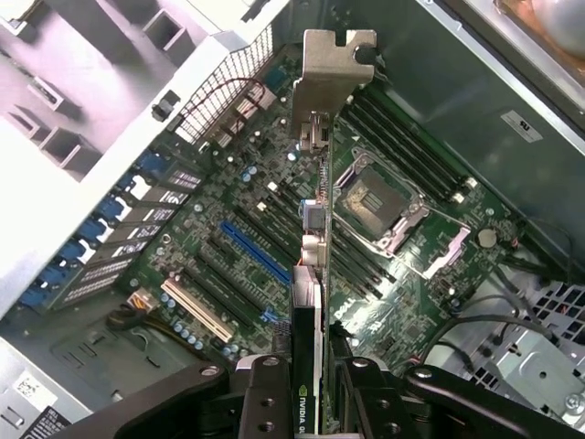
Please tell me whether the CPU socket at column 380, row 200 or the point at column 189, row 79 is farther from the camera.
CPU socket at column 380, row 200
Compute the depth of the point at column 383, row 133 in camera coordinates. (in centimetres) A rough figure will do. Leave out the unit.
36
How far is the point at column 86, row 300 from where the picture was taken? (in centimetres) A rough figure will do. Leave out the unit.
31
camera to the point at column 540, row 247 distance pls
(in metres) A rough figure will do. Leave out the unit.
0.39
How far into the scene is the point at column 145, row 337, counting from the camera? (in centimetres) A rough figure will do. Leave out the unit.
32
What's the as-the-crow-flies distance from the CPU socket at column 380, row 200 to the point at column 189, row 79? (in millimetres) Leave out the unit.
223
